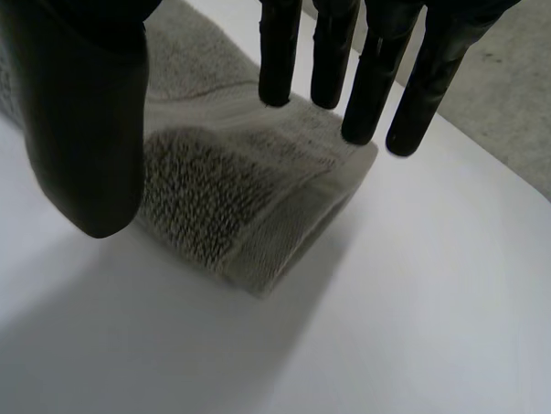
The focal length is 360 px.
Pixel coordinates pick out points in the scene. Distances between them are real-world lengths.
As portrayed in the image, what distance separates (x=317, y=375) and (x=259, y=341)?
26 mm

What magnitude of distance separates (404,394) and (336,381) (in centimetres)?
3.6

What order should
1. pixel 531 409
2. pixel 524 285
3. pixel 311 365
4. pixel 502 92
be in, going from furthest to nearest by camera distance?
pixel 502 92
pixel 524 285
pixel 531 409
pixel 311 365

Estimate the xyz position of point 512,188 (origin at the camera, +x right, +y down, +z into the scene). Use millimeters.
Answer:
(331, -26, 503)

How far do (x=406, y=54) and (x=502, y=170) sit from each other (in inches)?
9.43

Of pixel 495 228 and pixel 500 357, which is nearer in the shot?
pixel 500 357

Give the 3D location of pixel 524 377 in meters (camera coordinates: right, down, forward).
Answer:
(0.144, 0.099, 0.210)

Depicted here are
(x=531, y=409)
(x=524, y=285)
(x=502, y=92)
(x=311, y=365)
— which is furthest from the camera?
(x=502, y=92)

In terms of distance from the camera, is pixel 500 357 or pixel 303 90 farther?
pixel 303 90

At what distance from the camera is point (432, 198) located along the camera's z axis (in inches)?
12.44

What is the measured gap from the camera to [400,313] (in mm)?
188

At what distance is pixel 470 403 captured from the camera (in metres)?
0.174

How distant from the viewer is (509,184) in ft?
1.675

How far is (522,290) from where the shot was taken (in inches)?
10.69

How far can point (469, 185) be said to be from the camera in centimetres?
40.7

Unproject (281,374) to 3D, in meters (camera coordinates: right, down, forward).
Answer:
(0.002, 0.062, 0.134)

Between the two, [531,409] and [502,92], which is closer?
[531,409]

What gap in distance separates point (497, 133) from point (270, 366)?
0.602 m

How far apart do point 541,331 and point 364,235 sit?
0.497 ft

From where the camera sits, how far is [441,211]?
30.3 cm

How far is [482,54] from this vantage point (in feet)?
1.790

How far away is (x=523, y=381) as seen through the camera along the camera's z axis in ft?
0.679

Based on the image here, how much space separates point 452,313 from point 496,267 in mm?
87
